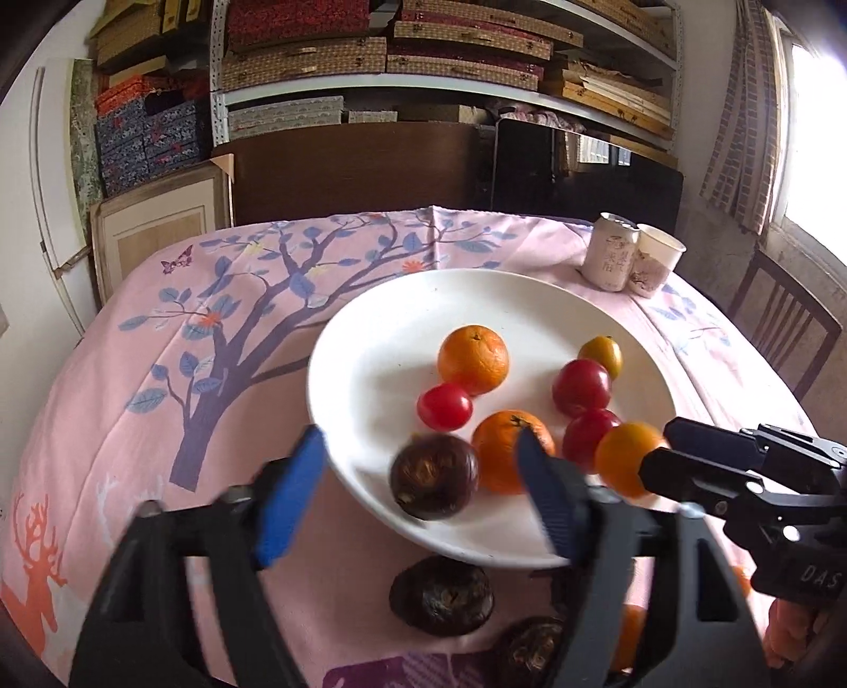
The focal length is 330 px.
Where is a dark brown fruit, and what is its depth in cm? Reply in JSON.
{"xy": [434, 477], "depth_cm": 12.4}
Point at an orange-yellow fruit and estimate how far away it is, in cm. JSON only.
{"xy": [630, 458], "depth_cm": 10.9}
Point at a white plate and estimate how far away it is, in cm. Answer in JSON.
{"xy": [371, 365], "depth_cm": 22.9}
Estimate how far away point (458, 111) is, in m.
0.900
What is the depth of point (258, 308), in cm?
28.9
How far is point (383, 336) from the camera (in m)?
0.249
